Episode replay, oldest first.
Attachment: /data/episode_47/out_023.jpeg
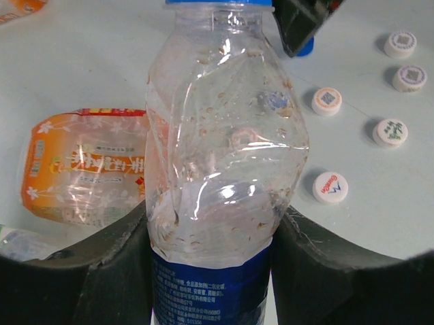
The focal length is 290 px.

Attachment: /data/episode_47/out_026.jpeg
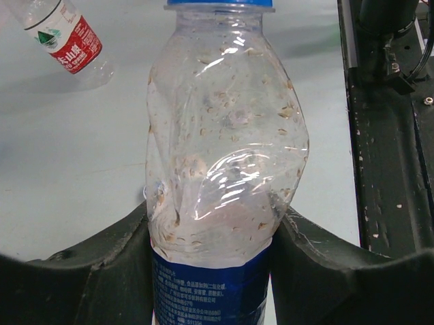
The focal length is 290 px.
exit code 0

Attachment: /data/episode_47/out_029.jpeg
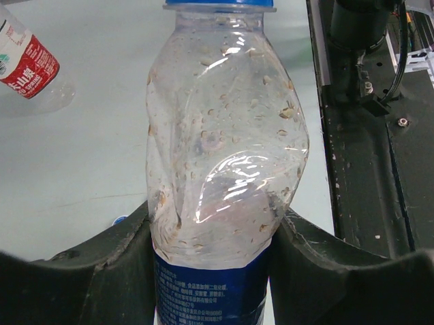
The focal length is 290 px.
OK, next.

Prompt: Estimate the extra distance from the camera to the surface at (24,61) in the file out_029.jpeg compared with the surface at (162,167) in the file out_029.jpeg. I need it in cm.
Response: roughly 27.9 cm

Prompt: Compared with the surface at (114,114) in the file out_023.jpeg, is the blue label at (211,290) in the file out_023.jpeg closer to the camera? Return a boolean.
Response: true

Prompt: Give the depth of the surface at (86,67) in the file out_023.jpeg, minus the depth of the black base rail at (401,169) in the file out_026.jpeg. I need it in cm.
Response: 9.8 cm

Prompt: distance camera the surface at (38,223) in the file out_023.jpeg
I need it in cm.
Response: roughly 32.3 cm

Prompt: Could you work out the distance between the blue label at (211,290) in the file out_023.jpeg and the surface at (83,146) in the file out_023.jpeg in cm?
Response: roughly 23.7 cm

